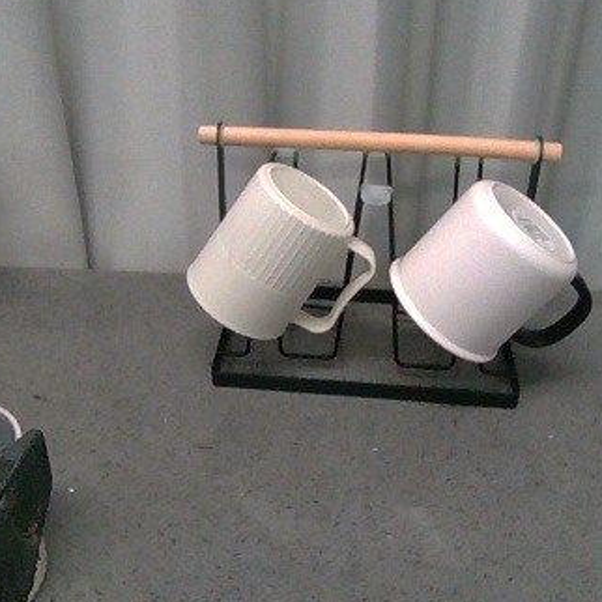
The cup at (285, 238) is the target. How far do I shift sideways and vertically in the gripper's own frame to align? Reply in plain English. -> The alignment correction needed for the cup at (285, 238) in the gripper's frame is 6 millimetres left and 141 millimetres down.
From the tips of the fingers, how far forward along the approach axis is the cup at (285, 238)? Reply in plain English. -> For the fingertips to be even with the cup at (285, 238), the arm must advance 345 millimetres.
